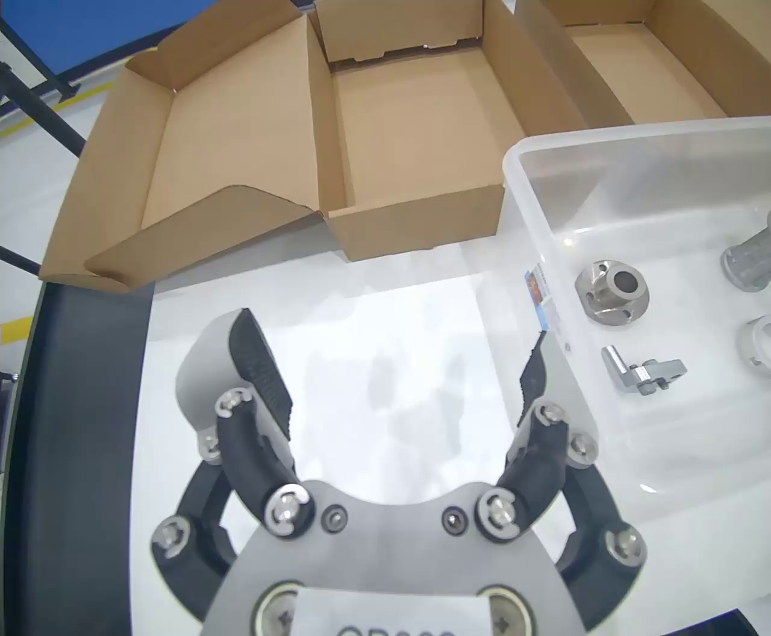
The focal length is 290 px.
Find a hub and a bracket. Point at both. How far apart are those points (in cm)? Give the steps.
Hub: at (612, 293), depth ≈ 21.7 cm
Bracket: at (643, 375), depth ≈ 19.5 cm
Difference in the image plane ≈ 6.1 cm
Depth difference = 21.7 − 19.5 = 2.2 cm
Total distance = √(difference in the image plane² + depth difference²) = √(6.1² + 2.2²) = 6.5 cm
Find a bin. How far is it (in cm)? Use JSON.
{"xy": [524, 180], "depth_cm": 16.8}
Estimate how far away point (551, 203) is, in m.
0.222
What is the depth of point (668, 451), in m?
0.191
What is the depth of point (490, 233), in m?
0.256
